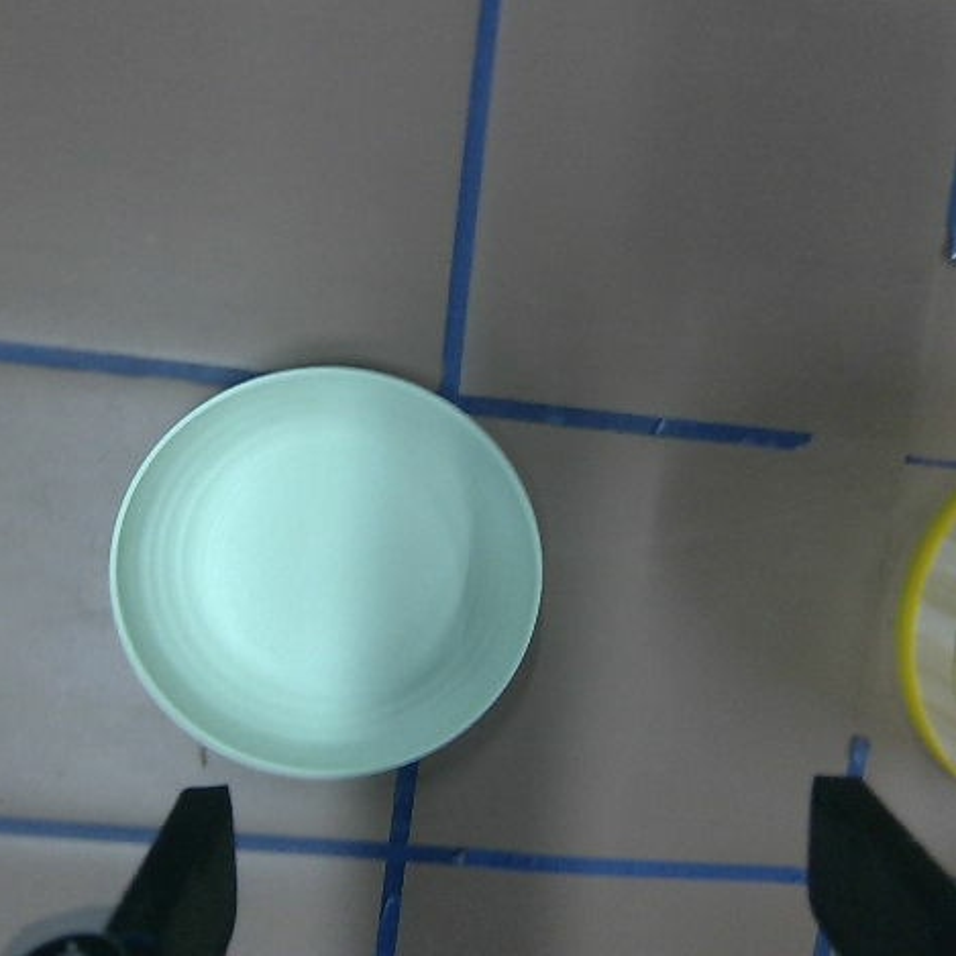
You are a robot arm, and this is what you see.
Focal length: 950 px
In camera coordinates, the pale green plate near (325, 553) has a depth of 48 cm.
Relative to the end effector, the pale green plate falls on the left.
